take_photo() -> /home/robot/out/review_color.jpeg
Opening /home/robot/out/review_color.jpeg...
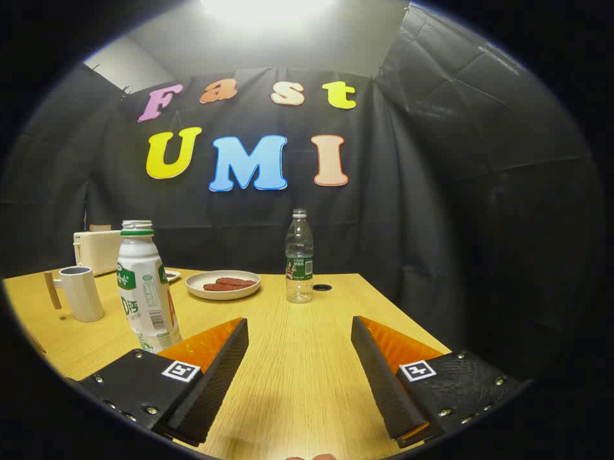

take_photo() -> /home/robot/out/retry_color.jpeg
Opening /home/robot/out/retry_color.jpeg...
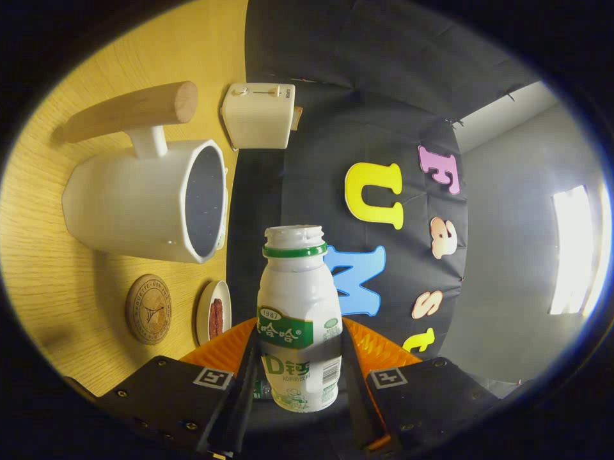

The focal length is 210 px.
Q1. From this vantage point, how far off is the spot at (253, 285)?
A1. Around 709 mm.

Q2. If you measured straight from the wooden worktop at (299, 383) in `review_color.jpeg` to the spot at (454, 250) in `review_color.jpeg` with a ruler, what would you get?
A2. I'd say 708 mm.

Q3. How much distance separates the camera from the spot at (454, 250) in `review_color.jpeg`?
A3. Maybe 615 mm.

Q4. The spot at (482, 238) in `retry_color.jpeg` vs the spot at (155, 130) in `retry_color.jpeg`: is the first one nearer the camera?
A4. no

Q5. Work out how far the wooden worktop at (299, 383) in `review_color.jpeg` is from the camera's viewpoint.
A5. 166 mm from the camera.

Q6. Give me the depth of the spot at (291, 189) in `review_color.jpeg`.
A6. I'd say 827 mm.

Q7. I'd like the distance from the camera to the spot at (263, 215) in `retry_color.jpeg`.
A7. It's 727 mm away.

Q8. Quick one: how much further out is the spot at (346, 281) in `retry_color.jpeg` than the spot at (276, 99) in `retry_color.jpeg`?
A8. Roughly 399 mm farther from the camera.

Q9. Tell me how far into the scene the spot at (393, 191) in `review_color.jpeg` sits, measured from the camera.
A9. Depth: 811 mm.

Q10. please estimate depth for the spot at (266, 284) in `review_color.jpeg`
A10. It's about 577 mm away.

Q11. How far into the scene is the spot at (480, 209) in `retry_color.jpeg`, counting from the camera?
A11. It's about 927 mm away.

